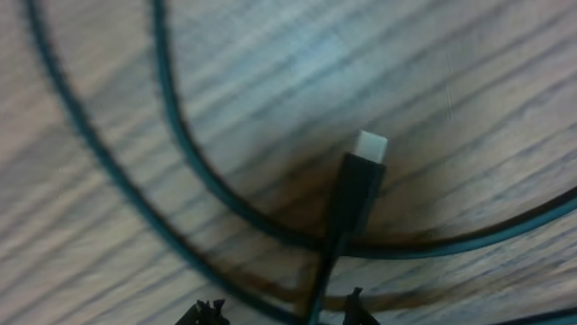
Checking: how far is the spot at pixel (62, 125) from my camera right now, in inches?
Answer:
~5.2 inches
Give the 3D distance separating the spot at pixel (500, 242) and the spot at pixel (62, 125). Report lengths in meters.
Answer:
~0.149 meters
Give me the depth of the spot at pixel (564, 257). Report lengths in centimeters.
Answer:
~12.1 centimeters
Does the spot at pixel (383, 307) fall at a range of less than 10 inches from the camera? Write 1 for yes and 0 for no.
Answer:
1
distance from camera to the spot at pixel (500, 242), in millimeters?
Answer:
~122 millimeters
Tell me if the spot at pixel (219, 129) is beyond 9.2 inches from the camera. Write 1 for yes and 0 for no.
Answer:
0
